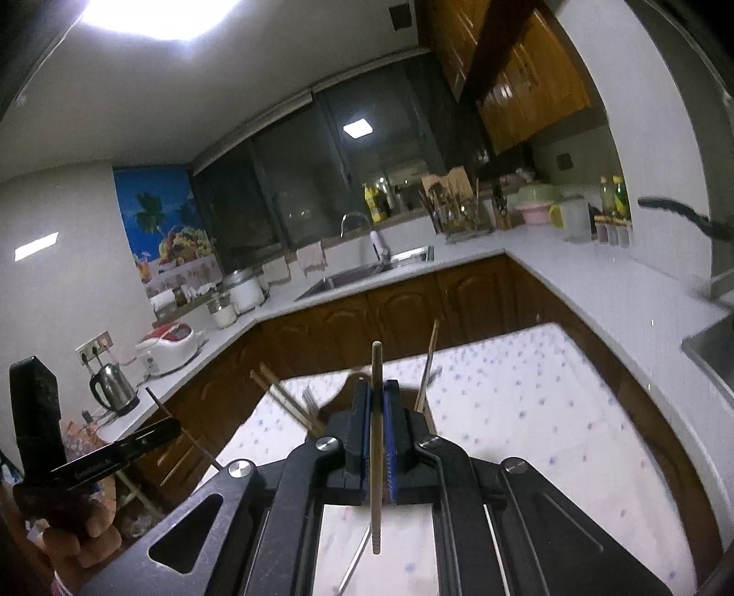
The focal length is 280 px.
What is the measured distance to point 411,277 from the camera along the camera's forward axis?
1.315m

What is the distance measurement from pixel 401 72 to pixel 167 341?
2.235m

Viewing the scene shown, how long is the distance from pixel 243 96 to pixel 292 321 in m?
1.625

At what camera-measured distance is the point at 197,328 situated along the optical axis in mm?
1674

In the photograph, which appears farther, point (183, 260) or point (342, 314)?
point (183, 260)

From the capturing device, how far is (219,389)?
3.973 feet

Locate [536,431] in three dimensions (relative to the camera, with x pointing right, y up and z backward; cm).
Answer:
(23.7, -16.9, -33.7)

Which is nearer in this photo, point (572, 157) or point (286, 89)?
point (572, 157)

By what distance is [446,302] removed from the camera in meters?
1.328

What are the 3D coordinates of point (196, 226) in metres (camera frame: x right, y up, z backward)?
(-1.535, 0.770, -2.021)

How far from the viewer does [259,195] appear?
203.8 centimetres

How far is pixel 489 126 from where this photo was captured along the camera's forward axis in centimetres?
135.8

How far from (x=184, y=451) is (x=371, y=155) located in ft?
6.797

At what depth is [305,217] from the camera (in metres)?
2.038

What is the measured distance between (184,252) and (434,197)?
1.906 metres

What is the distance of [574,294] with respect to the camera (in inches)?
21.33

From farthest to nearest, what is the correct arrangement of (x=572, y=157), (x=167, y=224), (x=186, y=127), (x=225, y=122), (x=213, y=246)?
1. (x=213, y=246)
2. (x=167, y=224)
3. (x=225, y=122)
4. (x=186, y=127)
5. (x=572, y=157)

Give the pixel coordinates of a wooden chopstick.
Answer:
(376, 367)
